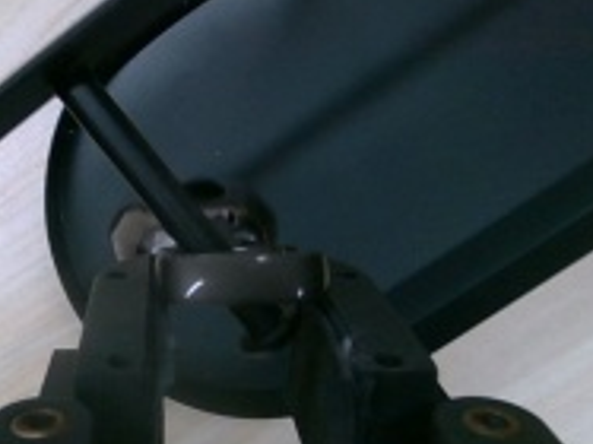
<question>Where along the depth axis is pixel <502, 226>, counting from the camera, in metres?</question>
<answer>It's roughly 0.280 m from the lens.</answer>
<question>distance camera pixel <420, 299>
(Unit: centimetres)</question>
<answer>I'd say 27.7 cm.</answer>
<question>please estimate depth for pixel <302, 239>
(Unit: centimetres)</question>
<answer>Depth: 26.6 cm.</answer>
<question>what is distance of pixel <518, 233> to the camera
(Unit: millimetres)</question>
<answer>About 281 mm.</answer>
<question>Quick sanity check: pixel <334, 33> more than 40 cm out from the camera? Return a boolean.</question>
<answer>False</answer>
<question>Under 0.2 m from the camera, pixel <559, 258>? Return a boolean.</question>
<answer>False</answer>
